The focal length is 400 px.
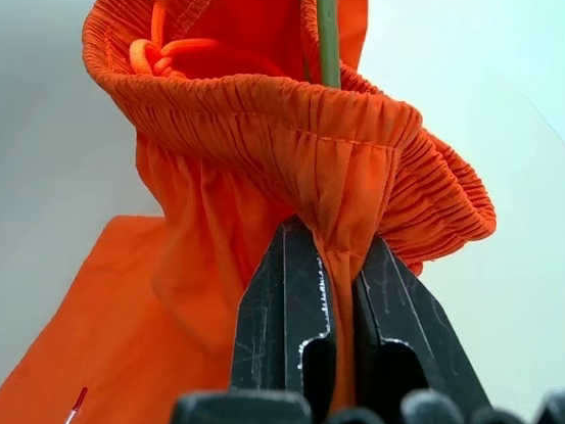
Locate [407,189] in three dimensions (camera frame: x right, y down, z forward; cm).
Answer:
(2.7, -0.5, 8.6)

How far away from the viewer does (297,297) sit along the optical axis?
2.49 inches

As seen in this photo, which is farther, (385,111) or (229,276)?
(229,276)

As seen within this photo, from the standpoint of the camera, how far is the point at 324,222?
0.235 ft

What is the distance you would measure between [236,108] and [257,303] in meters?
0.038

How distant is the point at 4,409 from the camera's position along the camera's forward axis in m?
0.215

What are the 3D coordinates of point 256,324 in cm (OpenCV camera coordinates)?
(-0.4, 1.7, 6.1)

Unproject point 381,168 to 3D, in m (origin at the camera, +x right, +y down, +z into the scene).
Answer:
(0.017, -0.008, 0.068)

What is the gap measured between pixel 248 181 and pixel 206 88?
3.1 centimetres

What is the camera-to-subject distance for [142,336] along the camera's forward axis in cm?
21.9

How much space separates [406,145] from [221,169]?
2.24 inches

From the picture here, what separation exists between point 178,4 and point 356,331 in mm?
129

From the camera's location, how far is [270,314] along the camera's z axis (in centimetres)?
6.3

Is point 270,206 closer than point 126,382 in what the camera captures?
Yes

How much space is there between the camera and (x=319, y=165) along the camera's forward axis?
7.0 cm

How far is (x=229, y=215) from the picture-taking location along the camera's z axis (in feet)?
0.399

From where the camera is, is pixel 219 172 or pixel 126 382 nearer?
pixel 219 172

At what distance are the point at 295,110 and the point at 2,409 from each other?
0.241 m

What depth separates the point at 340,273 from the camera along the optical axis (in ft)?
0.226

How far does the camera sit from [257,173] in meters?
0.092

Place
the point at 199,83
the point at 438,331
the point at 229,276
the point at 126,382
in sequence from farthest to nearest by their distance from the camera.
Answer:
1. the point at 126,382
2. the point at 229,276
3. the point at 199,83
4. the point at 438,331

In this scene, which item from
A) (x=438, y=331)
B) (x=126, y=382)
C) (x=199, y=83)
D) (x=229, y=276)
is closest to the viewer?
(x=438, y=331)
